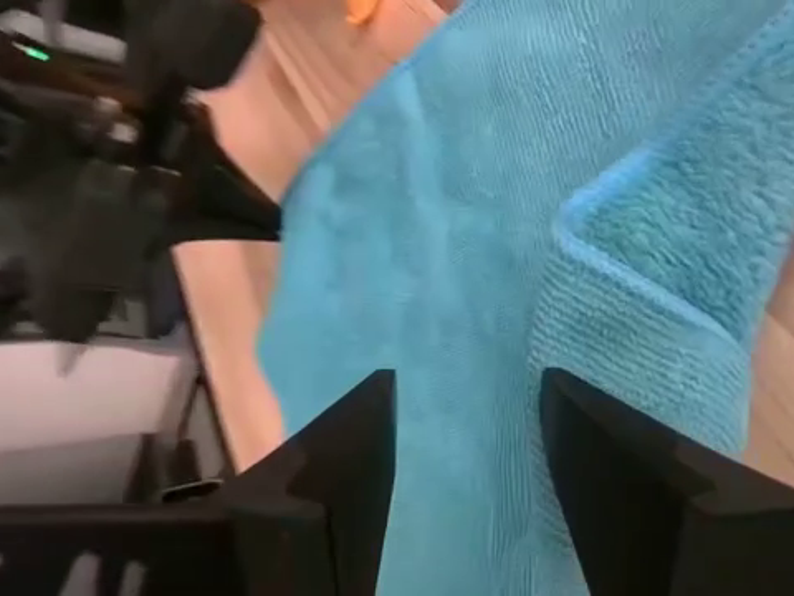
Question: How far ahead of your fingertips is the teal towel located at 543,206, counting only the way the gripper faces?
Answer: Approx. 7.8 centimetres.

Question: How far do I need to slide sideways to line up with the teal towel located at 543,206?
Answer: Right: 2.8 centimetres.

Question: Am I supposed to move up or down in my camera frame to point at the teal towel located at 543,206?
Answer: Up.

